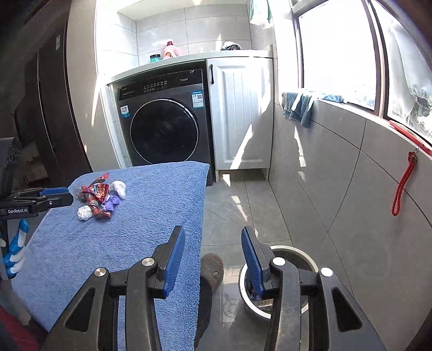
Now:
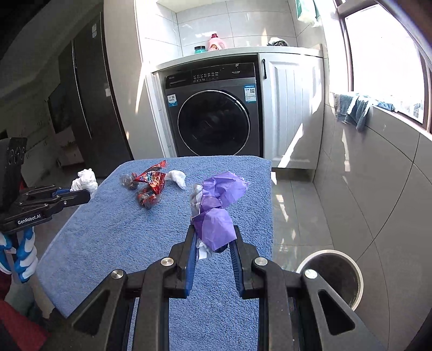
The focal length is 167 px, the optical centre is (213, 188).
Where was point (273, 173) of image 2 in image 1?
[227, 175]
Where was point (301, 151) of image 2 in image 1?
[253, 151]
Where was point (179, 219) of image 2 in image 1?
[118, 225]
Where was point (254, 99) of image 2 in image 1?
[202, 105]
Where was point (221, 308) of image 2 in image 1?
hidden
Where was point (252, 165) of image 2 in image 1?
[187, 170]
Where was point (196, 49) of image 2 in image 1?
[151, 57]
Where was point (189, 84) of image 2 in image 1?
[140, 94]
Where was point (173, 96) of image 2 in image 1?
[126, 107]
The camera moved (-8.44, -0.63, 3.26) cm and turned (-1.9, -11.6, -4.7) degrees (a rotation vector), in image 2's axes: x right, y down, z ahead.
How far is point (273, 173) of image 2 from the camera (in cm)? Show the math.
Same point in image 1: (227, 175)
Lens distortion: small
With the camera's turn undone = (227, 175) rotated by (1.9, 11.6, 4.7) degrees = (264, 171)
Disparity in x = 264 - 273 = -9 px, too small to triangulate
Depth by eye ≈ 129.1 cm
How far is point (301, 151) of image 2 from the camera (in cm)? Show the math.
Same point in image 1: (253, 151)
Lens distortion: too large to triangulate
Depth by eye ≈ 101.2 cm
